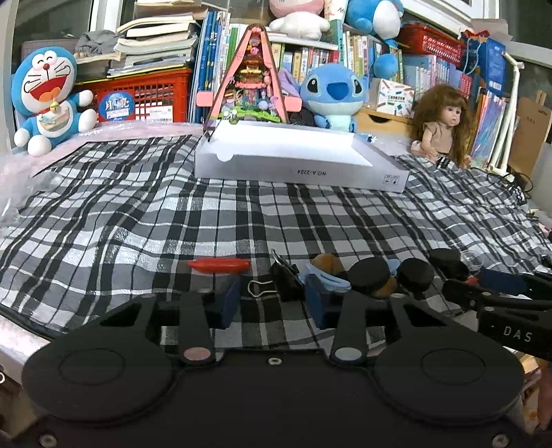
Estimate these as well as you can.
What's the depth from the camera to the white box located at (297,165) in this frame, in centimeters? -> The white box located at (297,165) sits about 31.5 cm away.
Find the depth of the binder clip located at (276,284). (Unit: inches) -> Estimated at 7.1 in.
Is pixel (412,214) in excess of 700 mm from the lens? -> nope
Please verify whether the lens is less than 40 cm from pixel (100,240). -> yep
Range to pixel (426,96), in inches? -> It's about 21.4 in away.
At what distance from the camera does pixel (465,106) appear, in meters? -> That's 0.498 m.
